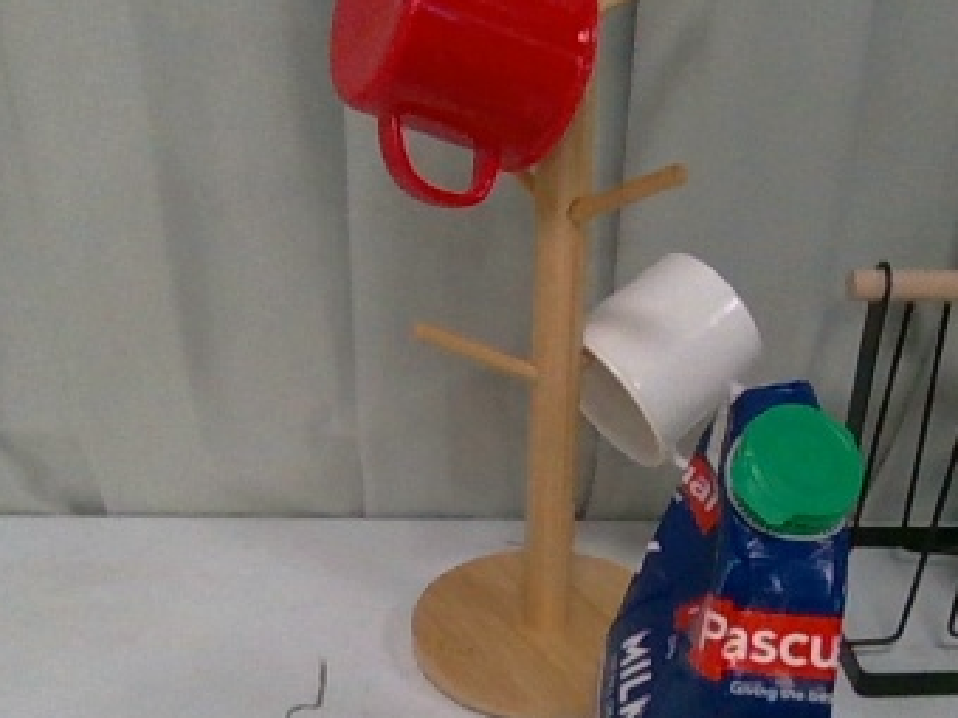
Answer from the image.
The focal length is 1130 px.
<question>If the photo were flipped upside down, which of the green cap at column 798, row 468 or the wooden mug tree would end up nearer the bottom edge?
a) the green cap
b) the wooden mug tree</question>
<answer>a</answer>
<question>If the green cap at column 798, row 468 tows the wooden mug tree behind it, which way is the pair heading in the image, left or right?
a) left
b) right</question>
<answer>b</answer>
<question>Which is safer from a crop that removes the top part of the photo, the wooden mug tree or the green cap at column 798, row 468?
a) the wooden mug tree
b) the green cap</question>
<answer>a</answer>
<question>From the camera's view, the space between the green cap at column 798, row 468 and the wooden mug tree lies on which side of the green cap at column 798, row 468, right or left?
a) right
b) left</question>
<answer>b</answer>
<question>Which of the green cap at column 798, row 468 or the wooden mug tree could a straight wire from the camera reach using the shorter length?
a) the wooden mug tree
b) the green cap</question>
<answer>b</answer>
